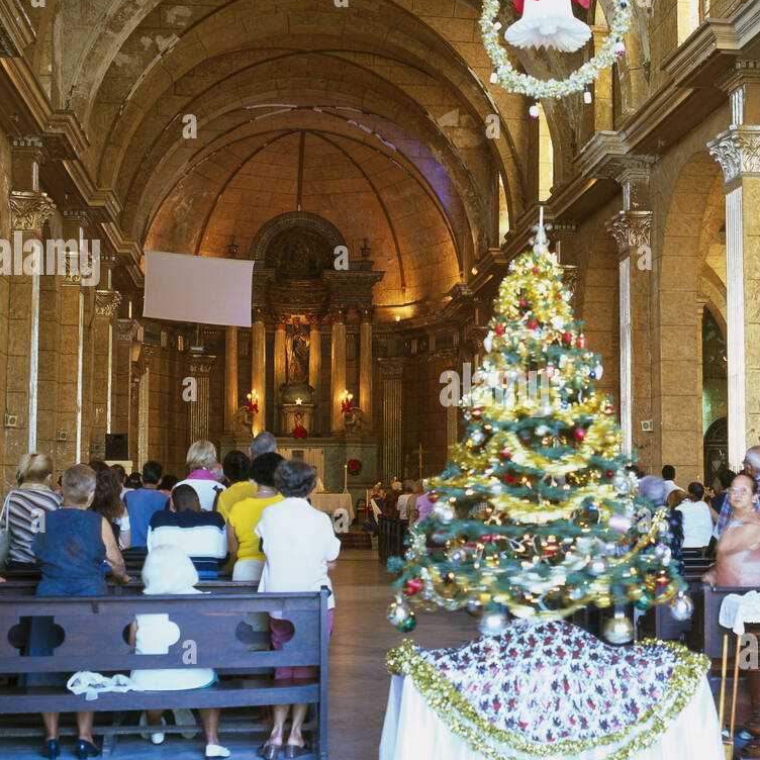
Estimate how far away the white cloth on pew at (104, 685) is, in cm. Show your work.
Edges: (66, 682), (133, 688)
True size: about 35.9 cm
Apparent size = sqrt((133 - 66)^2 + (688 - 682)^2) = 67 px
Focal length: about 1150 px
Depth = focal length * true size / apparent size = 1150 * 35.9 / 67 = 616.2 cm
